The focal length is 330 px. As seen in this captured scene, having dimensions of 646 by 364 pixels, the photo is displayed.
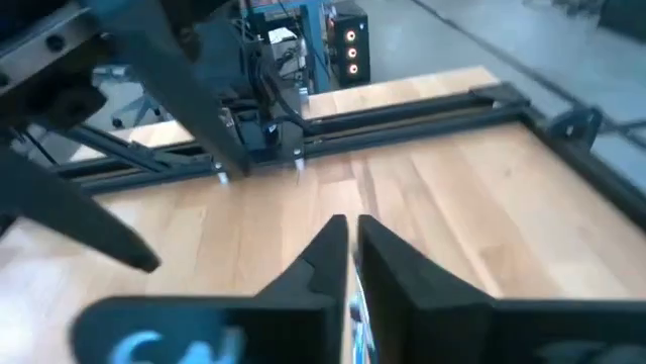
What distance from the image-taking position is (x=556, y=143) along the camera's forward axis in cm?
40.2

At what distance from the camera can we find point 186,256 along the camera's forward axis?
0.352m

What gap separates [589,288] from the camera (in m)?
0.269

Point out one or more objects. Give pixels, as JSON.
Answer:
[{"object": "brush", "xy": [352, 301]}]

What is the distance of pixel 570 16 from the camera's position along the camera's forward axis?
9.322 ft

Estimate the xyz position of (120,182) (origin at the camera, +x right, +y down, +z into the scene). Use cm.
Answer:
(-28.3, -0.1, 44.8)

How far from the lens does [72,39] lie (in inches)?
4.33

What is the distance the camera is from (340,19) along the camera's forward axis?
1928mm

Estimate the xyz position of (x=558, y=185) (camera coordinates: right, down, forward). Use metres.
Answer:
(0.260, 0.003, 0.364)

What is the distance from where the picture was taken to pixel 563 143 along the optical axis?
0.396 meters

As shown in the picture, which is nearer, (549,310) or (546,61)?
(549,310)

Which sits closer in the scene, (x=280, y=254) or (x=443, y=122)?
(x=280, y=254)

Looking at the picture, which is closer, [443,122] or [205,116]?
[205,116]

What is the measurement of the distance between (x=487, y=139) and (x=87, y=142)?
0.505m

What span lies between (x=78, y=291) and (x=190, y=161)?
0.645 feet

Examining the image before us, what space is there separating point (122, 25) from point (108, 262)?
13.52 inches

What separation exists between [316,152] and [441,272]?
0.395m

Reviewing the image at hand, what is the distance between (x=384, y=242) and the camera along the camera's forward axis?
3.30 inches
